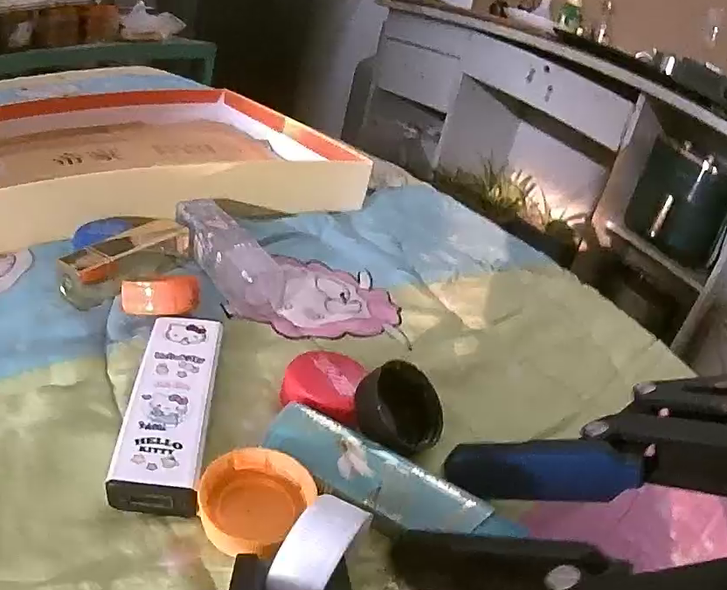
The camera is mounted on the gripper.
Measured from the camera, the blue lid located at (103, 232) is 22.5 centimetres away.
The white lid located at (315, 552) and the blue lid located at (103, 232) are 18.5 centimetres apart.
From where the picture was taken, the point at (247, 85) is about 227.1 centimetres away.
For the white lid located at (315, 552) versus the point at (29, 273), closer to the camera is the white lid located at (315, 552).
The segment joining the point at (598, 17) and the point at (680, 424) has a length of 185.2 centimetres.
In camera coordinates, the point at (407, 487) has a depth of 13.7 centimetres.
